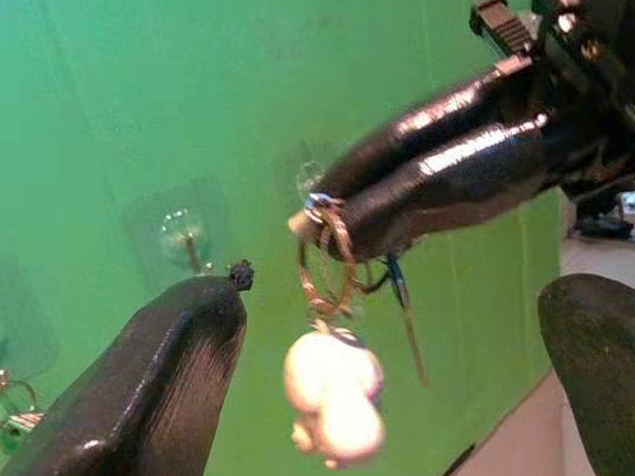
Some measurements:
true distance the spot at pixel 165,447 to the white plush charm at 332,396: 0.072 meters.
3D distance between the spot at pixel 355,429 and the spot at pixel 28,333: 0.170 meters.
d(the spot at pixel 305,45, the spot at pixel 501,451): 0.464 meters.
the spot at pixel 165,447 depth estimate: 0.068 meters.
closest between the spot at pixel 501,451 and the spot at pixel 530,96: The spot at pixel 530,96.
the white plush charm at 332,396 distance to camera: 0.135 meters.
